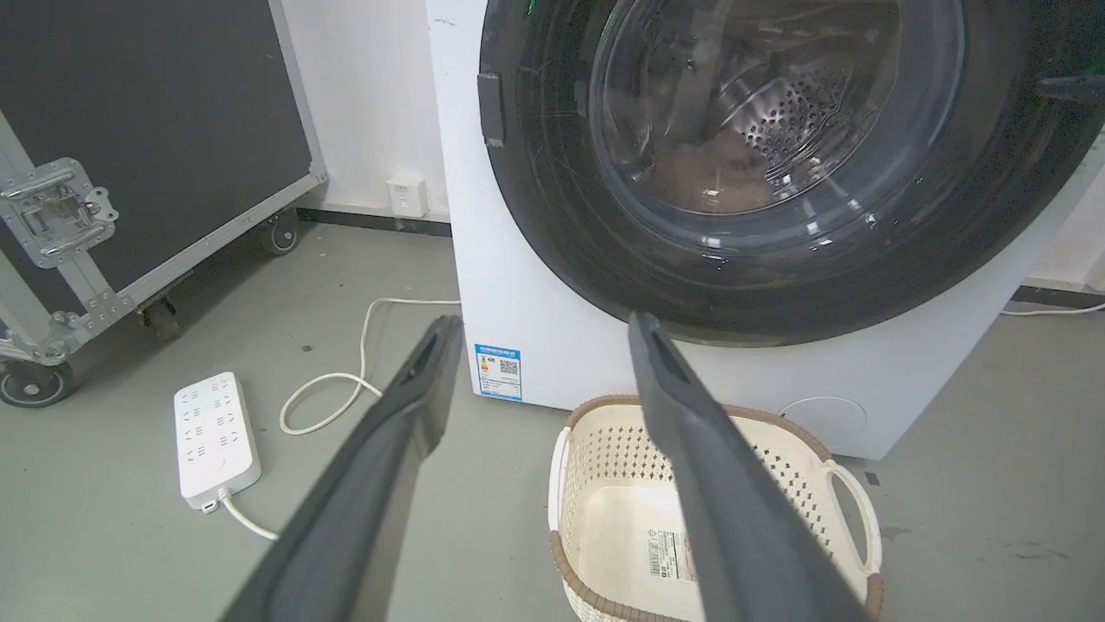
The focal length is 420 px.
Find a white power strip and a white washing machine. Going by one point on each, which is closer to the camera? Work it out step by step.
White power strip: at (217, 450), depth ≈ 61.3 cm
White washing machine: at (773, 174), depth ≈ 43.9 cm
Comparison: 43.9 < 61.3
Closer: white washing machine
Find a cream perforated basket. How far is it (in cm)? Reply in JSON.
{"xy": [623, 555], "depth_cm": 51.8}
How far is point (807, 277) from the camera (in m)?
0.416
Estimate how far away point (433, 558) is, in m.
0.519
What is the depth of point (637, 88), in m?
0.410
